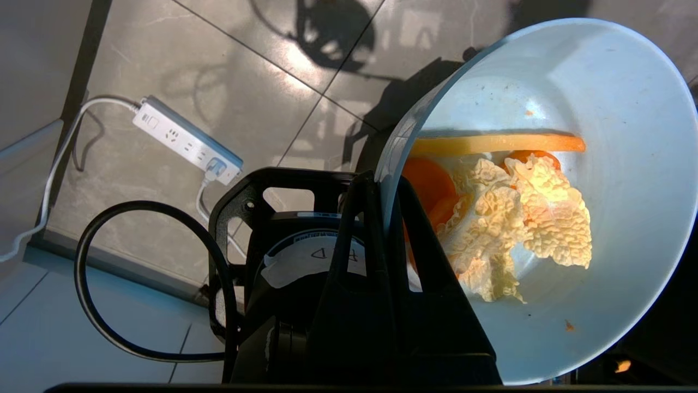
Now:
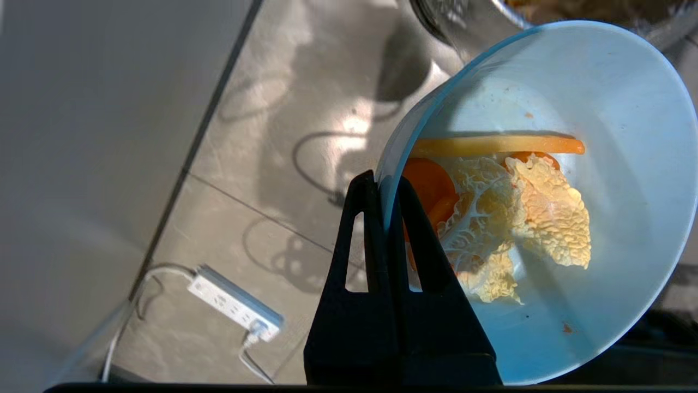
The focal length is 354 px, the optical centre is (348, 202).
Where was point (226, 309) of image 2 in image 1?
[178, 146]
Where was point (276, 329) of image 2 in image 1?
[235, 170]
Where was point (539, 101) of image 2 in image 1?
moved
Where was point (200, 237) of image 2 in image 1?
[143, 59]
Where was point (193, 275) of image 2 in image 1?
[137, 107]
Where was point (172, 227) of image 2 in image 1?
[108, 45]
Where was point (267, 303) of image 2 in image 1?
[224, 143]
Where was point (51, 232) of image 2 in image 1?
out of view
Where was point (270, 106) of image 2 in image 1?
out of view
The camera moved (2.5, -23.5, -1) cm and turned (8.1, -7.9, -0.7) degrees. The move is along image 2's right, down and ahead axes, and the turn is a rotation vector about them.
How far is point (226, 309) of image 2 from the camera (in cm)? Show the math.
Same point in image 1: (178, 146)
Lens distortion: small
With the camera's turn undone = (178, 146) rotated by (-8.1, 7.9, 0.7) degrees = (237, 197)
Shift in y = 197 − 309 = -112 px
Pixels from centre = 197 − 202 = -5 px
Depth = (focal length × move down − pixels from centre × move ahead) / shift = (354 × (-23.5) − (-5) × (-1)) / (-112) = (-8319 − 5) / (-112) = -8324 / (-112) = 74.3 cm
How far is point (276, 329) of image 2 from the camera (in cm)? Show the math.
Same point in image 1: (235, 170)
Lens distortion: small
With the camera's turn undone = (235, 170) rotated by (-8.1, 7.9, 0.7) degrees = (287, 219)
Shift in y = 219 − 329 = -110 px
Pixels from centre = 219 − 202 = 17 px
Depth = (focal length × move down − pixels from centre × move ahead) / shift = (354 × (-23.5) − 17 × (-1)) / (-110) = (-8319 − (-17)) / (-110) = -8302 / (-110) = 75.5 cm
